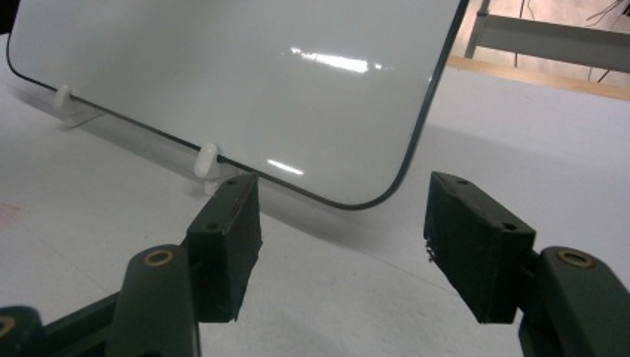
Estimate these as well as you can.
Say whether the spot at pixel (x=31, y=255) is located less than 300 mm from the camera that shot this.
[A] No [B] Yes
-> [B]
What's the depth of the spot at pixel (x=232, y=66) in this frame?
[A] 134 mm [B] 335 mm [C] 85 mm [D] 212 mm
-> [D]
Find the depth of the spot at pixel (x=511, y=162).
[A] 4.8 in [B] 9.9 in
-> [B]
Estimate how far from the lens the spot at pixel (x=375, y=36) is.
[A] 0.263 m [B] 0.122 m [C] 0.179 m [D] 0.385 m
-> [C]
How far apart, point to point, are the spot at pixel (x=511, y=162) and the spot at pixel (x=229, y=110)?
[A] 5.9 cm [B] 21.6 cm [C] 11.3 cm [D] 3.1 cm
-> [B]
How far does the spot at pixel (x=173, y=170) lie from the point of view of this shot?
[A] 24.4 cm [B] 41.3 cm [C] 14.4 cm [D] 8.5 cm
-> [A]
